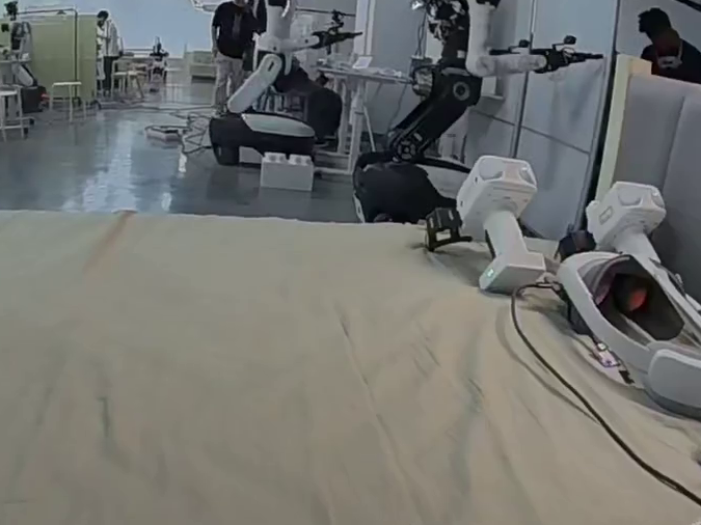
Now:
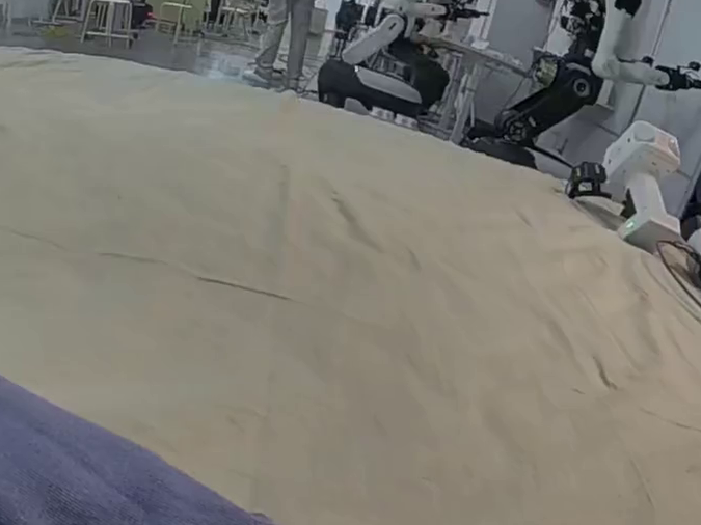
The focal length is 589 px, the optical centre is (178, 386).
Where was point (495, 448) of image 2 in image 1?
out of view
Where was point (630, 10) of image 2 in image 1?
[494, 1]
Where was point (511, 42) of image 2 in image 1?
[392, 52]
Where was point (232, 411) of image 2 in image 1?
out of view
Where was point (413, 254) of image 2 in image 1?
[164, 459]
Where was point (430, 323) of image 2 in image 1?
out of view
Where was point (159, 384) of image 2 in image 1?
out of view
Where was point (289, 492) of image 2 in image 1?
out of view
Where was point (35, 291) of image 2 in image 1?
out of view
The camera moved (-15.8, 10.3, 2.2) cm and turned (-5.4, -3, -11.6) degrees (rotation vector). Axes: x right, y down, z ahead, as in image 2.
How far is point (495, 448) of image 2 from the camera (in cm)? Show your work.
Match in image 1: out of view, so can't triangulate
Depth by eye: about 22.4 cm
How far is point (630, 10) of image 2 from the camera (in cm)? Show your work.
Match in image 1: (494, 1)
Lens distortion: too large to triangulate
Depth by eye: about 157.1 cm
